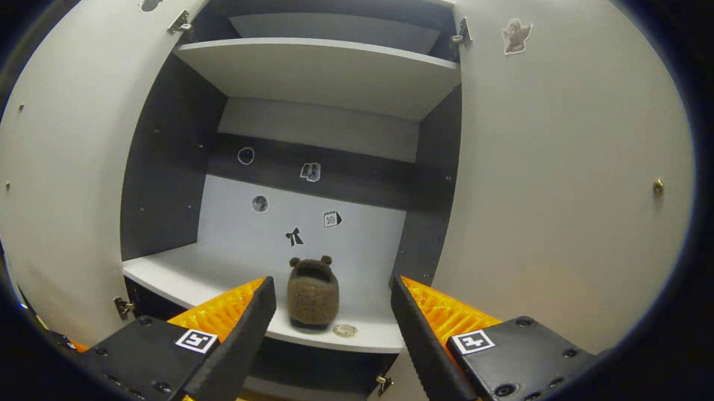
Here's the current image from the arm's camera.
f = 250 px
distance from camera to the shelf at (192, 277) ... 34.1 centimeters
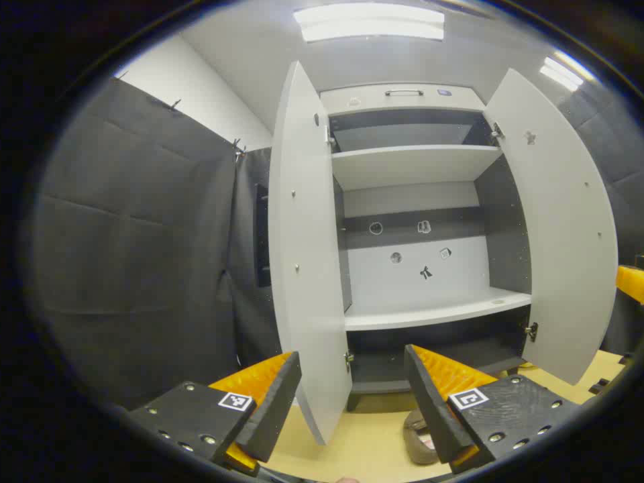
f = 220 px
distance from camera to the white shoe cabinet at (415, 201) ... 67.0 centimeters
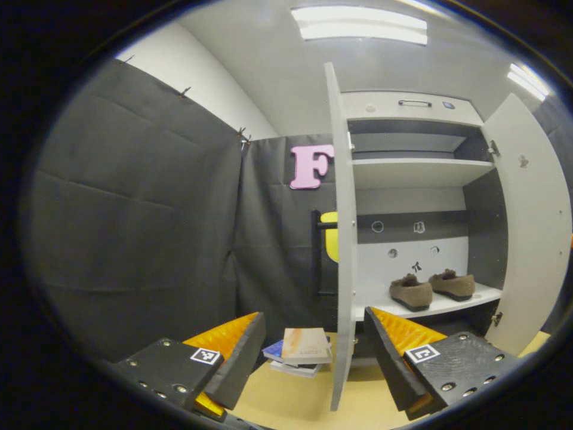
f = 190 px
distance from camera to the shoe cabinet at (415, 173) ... 51.4 centimeters
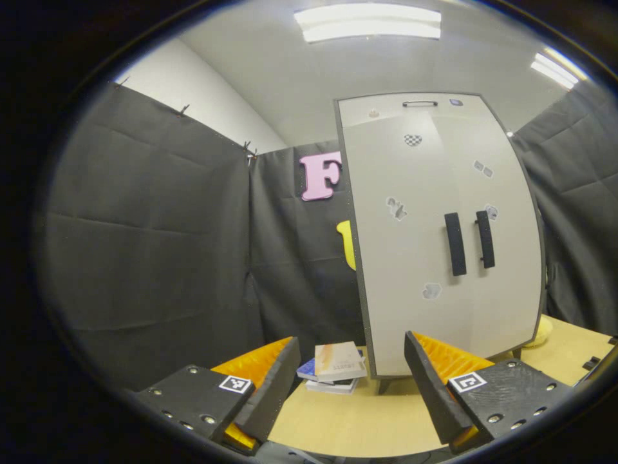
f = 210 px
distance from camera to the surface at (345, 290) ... 77.7 centimeters
